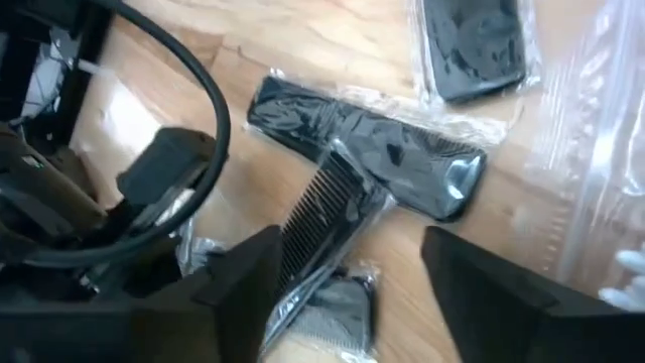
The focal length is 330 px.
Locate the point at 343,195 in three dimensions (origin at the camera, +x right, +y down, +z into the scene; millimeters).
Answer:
(8, 5, 129)

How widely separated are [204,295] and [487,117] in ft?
0.31

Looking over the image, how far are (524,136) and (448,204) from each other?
2.9cm

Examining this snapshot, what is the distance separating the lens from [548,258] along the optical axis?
0.288 feet

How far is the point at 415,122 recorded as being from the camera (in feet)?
0.39

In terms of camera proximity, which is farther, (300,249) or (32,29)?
(32,29)

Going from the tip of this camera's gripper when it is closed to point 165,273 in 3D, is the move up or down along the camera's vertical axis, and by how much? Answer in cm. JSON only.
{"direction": "down", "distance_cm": 2.9}

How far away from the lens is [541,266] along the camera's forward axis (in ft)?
0.29

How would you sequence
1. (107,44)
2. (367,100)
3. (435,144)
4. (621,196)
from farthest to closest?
(107,44), (367,100), (435,144), (621,196)

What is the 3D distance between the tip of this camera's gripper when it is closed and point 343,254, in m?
0.02

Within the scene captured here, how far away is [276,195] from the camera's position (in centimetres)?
15.8

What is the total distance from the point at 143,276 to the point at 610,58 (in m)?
0.20

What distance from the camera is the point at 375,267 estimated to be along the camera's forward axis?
0.397 feet

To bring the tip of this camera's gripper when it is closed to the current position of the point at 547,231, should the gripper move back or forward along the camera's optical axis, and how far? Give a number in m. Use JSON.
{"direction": "back", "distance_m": 0.020}

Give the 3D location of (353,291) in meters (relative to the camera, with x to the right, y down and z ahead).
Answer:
(0.011, 0.041, 0.122)

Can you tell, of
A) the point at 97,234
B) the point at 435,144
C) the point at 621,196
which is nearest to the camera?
the point at 621,196

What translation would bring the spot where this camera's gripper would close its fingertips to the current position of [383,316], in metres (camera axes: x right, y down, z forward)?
(0.011, 0.029, 0.008)

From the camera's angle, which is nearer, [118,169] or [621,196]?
[621,196]

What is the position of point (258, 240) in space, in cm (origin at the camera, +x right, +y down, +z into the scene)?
(-1.8, 1.6, 9.1)

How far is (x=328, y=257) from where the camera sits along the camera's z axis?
129 mm

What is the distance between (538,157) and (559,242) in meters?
0.02

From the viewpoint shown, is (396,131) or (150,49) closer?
(396,131)

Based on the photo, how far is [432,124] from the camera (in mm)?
114

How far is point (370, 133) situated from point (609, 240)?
7.7cm

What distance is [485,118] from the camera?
0.341ft

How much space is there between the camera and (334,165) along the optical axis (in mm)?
133

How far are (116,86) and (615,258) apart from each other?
0.40m
